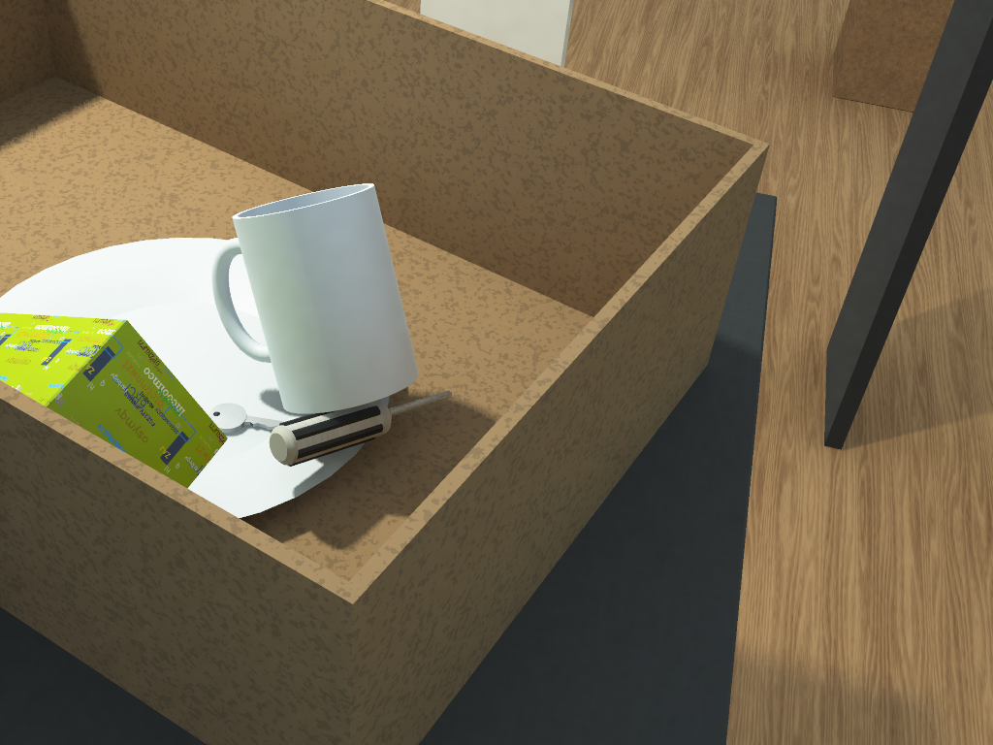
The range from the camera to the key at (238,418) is twenty-eight inches.
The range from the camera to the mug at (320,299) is twenty-five inches.
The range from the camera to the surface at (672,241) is twenty-four inches.
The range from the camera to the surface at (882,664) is sixty-nine inches.
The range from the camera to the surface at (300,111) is thirty-four inches.
